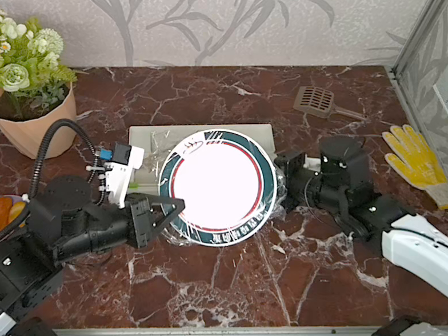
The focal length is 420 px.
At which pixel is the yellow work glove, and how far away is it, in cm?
(415, 163), 101.9 cm
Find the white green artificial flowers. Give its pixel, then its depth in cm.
(12, 56), 85.4 cm
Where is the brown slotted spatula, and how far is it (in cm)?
(315, 100), 113.2 cm
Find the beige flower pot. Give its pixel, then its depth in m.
(19, 116), 0.970 m
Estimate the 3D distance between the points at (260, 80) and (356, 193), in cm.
61.9
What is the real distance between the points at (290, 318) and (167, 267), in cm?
25.7
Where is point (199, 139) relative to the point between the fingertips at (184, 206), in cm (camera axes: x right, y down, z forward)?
2.3, -10.4, -0.7
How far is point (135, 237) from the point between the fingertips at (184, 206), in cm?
11.0
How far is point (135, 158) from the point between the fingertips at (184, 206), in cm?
11.2
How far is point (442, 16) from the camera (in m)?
1.086
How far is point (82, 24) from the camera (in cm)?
115.5
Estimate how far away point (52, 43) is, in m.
0.879
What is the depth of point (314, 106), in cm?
111.4
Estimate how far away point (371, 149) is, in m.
1.057
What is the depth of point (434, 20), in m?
1.095
